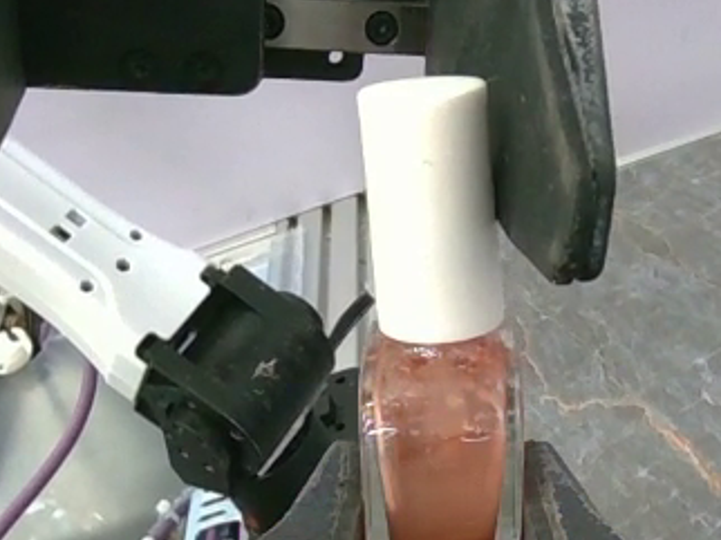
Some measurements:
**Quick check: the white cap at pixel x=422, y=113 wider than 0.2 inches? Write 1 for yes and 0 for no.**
1

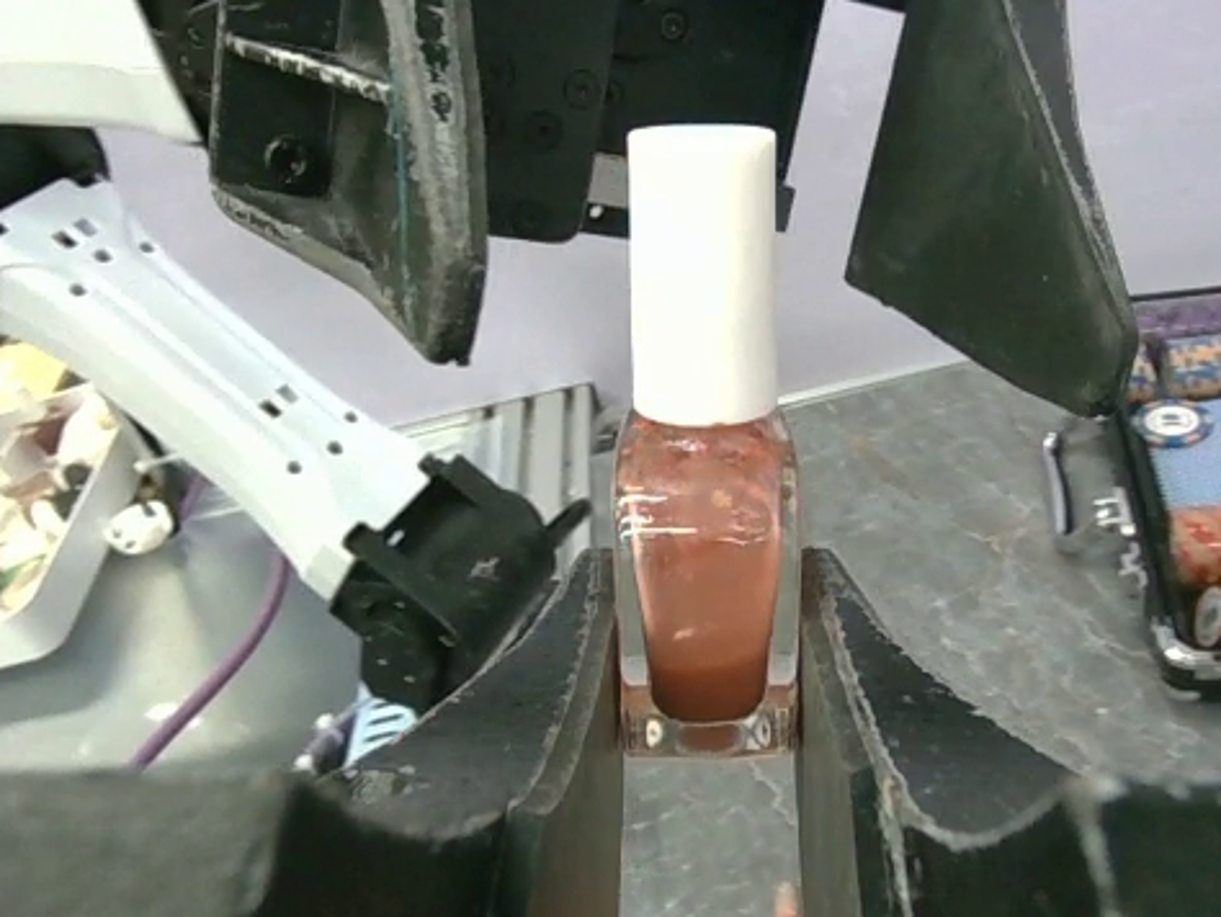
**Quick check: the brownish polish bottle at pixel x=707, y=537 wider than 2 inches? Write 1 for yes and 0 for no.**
0

